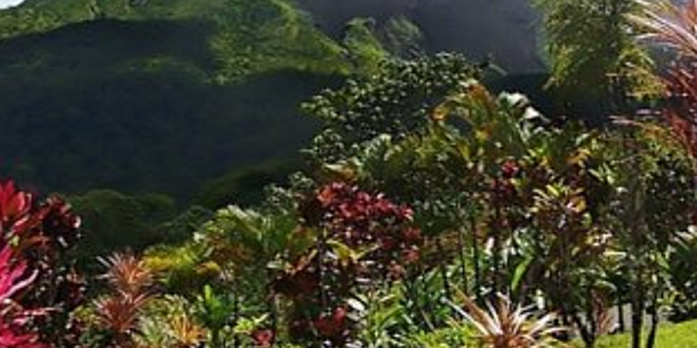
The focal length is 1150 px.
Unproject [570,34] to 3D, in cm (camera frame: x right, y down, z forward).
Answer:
(305, -192, 1578)

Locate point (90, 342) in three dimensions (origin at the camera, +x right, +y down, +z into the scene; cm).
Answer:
(-574, 374, 2568)

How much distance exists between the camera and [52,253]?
42.2ft

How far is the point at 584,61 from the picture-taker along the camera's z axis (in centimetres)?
1551

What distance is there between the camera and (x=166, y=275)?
62.6 feet

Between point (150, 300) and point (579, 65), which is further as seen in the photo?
point (150, 300)

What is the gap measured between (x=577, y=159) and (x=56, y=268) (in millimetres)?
7924

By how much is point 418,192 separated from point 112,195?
33212 millimetres

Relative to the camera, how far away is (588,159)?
18.6m

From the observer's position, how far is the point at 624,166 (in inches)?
542

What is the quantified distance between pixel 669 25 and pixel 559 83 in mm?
8512

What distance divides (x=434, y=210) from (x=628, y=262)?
66.3 feet

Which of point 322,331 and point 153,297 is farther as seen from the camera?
point 153,297

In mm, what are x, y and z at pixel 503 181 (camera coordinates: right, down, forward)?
(2512, 120, 18728)

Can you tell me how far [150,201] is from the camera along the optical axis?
74.2 meters

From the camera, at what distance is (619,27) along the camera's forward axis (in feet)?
49.9

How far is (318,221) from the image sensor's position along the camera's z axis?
12.9 meters

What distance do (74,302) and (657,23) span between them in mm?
9181

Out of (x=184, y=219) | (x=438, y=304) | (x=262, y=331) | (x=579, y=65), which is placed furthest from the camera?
(x=184, y=219)

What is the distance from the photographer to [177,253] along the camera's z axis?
62.8 feet

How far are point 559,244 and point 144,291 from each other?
689 centimetres

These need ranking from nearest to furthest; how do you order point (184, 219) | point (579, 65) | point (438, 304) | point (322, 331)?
point (322, 331) → point (579, 65) → point (438, 304) → point (184, 219)
